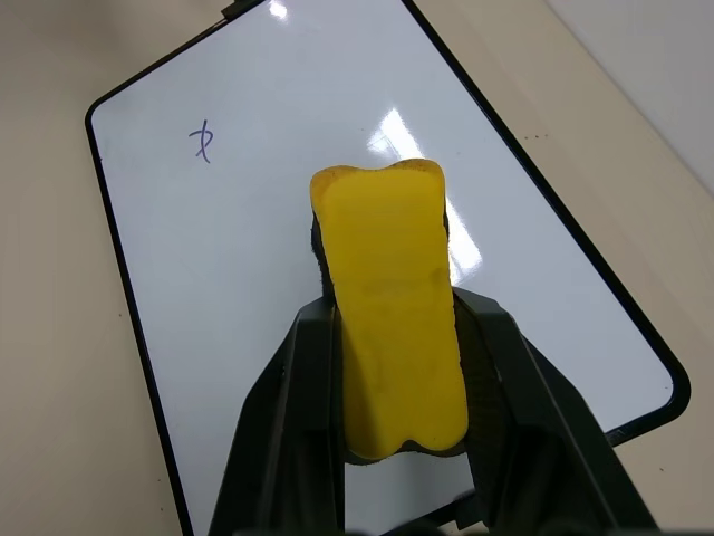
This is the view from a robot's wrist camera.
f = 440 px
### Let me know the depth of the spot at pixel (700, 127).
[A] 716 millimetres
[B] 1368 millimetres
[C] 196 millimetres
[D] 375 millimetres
C

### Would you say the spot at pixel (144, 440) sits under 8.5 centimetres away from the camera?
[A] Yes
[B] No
B

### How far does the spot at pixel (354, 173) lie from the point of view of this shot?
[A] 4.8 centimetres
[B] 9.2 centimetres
B

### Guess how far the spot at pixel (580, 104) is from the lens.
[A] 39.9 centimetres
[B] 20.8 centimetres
B

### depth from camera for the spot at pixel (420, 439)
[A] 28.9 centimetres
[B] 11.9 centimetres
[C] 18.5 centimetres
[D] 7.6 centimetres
D

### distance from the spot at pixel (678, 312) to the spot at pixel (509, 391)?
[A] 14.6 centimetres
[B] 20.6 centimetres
A

